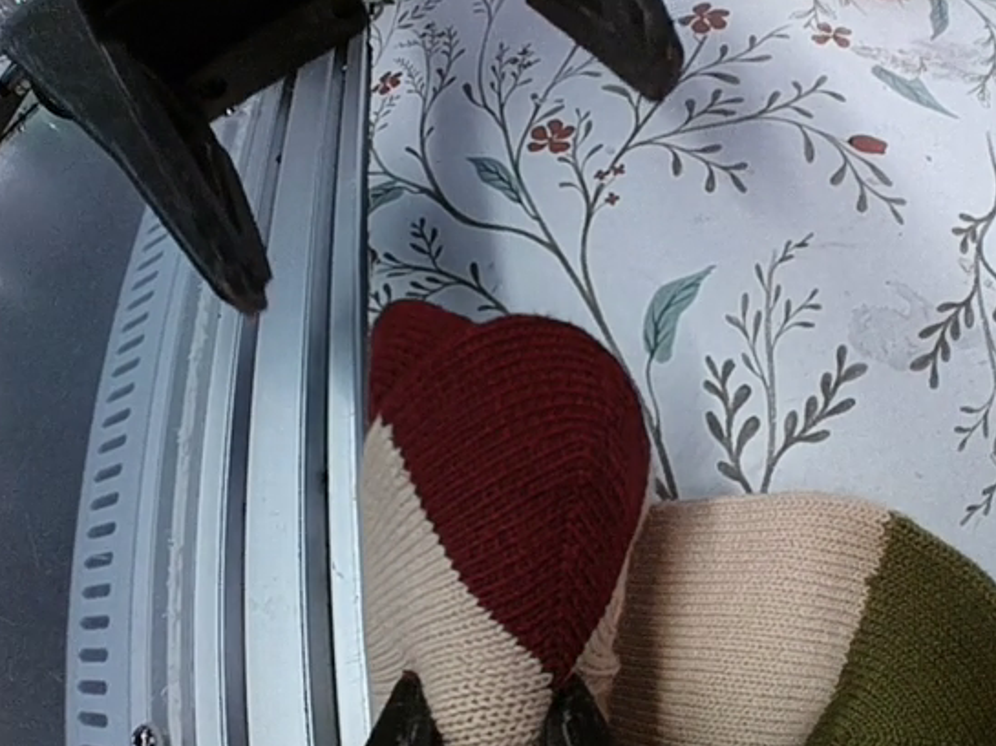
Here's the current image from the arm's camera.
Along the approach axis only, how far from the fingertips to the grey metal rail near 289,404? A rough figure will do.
Along the gripper's pointing direction, the grey metal rail near 289,404 lies ahead of the fingertips by 10 centimeters.
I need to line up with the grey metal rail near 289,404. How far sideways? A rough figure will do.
To line the gripper up with the grey metal rail near 289,404, it needs to move 6 centimeters left.
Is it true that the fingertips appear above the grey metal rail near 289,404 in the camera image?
No.
